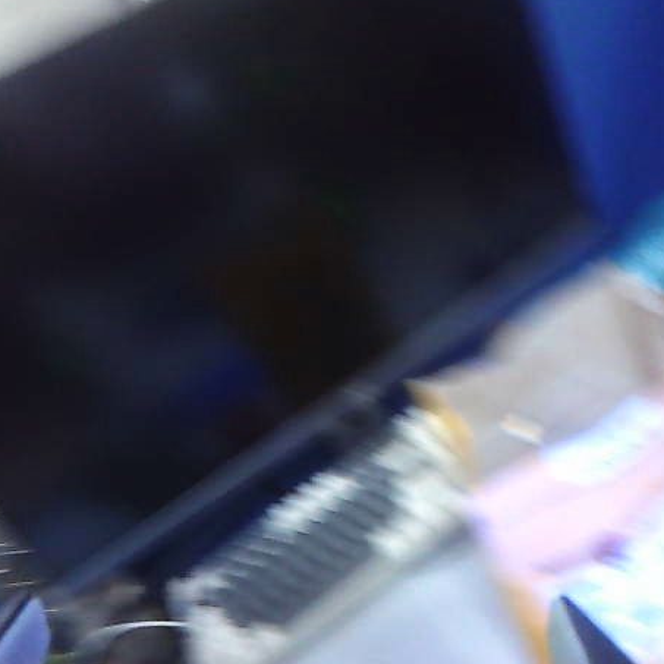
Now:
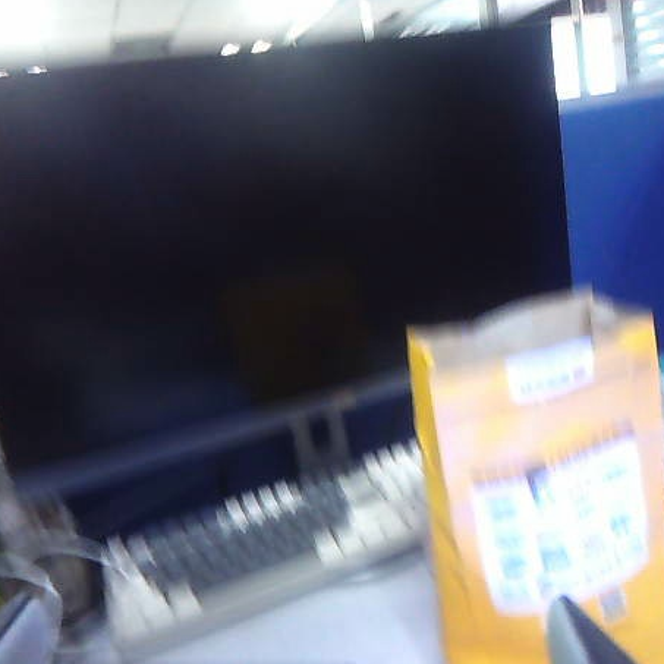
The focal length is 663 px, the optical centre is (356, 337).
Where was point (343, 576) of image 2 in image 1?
[417, 566]
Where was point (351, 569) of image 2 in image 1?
[423, 557]
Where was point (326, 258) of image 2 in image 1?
[311, 252]
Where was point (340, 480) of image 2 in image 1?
[389, 452]
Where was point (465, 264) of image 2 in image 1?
[471, 203]
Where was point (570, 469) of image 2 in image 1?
[655, 525]
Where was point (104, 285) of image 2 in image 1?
[76, 365]
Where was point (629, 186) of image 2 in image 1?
[642, 19]
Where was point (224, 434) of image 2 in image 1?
[257, 466]
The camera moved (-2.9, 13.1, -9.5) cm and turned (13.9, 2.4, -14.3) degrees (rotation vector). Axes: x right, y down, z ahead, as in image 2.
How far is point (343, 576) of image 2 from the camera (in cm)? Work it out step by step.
Match in image 1: (417, 566)
Lens distortion: small
Corrected for the turn = (417, 566) rotated by (-13.9, -2.4, 14.3) degrees = (308, 771)
Parallax in y = 771 − 576 = 195 px
Pixels from centre = 771 − 337 = 434 px
Depth = (focal length × move down − pixels from centre × move ahead) / parallax = (663 × 13.1 − 434 × (-9.5)) / 195 = (8685.3 − (-4123)) / 195 = 12808.3 / 195 = 65.7 cm
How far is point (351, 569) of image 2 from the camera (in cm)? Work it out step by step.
Match in image 1: (423, 557)
Lens distortion: small
Corrected for the turn = (423, 557) rotated by (-13.9, -2.4, 14.3) degrees = (317, 761)
Parallax in y = 761 − 569 = 192 px
Pixels from centre = 761 − 337 = 424 px
Depth = (focal length × move down − pixels from centre × move ahead) / parallax = (663 × 13.1 − 424 × (-9.5)) / 192 = (8685.3 − (-4028)) / 192 = 12713.3 / 192 = 66.2 cm
